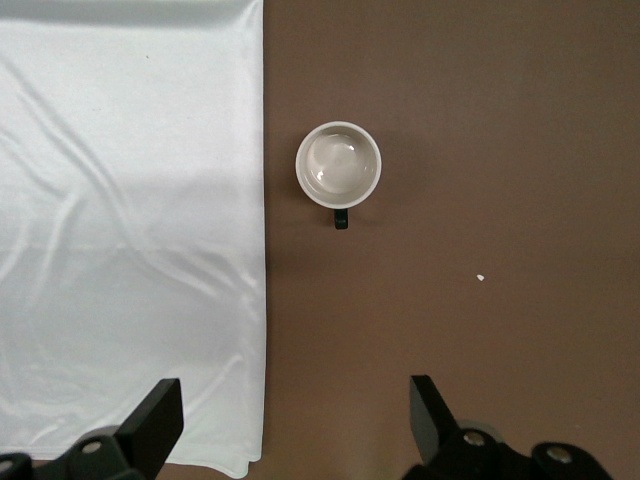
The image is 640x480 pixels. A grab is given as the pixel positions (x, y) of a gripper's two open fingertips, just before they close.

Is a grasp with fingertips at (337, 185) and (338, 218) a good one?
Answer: Yes

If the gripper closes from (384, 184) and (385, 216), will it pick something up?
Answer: No

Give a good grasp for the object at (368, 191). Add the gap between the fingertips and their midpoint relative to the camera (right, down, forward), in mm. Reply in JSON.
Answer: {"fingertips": [[362, 164], [387, 164]], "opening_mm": 29, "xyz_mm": [62, -91, 457]}

